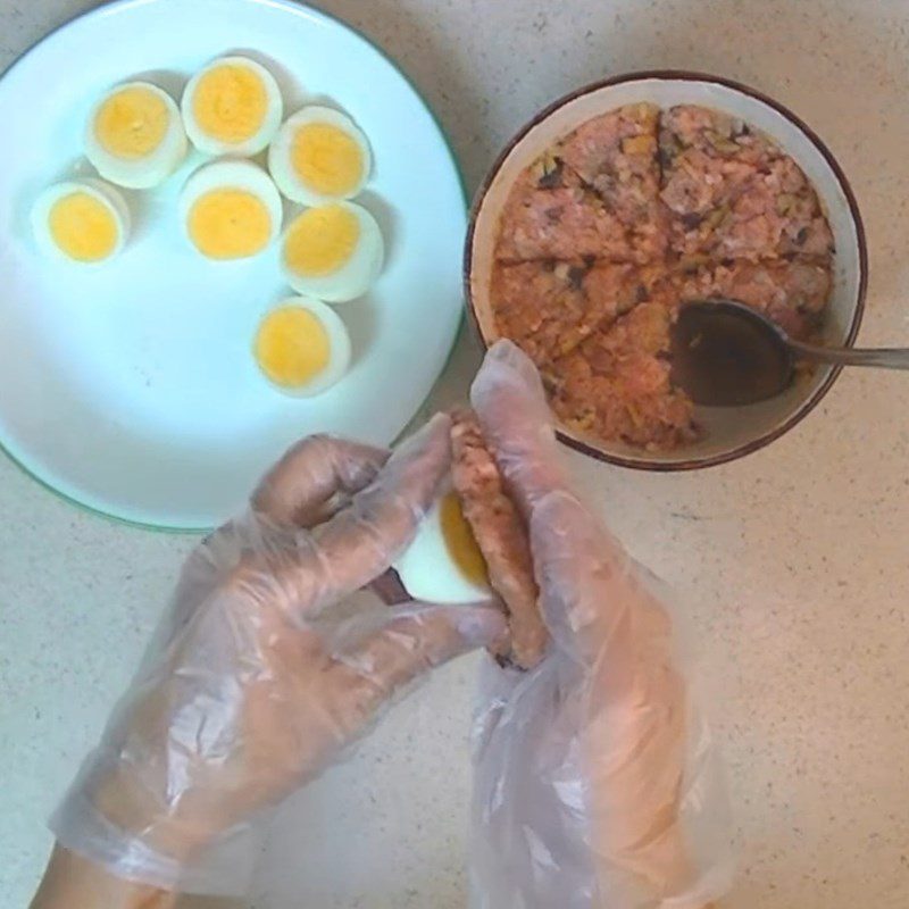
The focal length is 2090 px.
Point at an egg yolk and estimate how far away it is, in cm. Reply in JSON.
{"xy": [461, 541], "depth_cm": 74.5}
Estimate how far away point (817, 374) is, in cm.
78.9
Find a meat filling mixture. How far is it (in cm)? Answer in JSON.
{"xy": [651, 258], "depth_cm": 81.7}
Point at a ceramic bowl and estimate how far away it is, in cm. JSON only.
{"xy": [795, 143], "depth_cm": 79.0}
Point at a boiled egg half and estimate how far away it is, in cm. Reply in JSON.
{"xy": [444, 558], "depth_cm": 74.5}
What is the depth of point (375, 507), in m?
0.743
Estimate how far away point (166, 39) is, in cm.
84.7
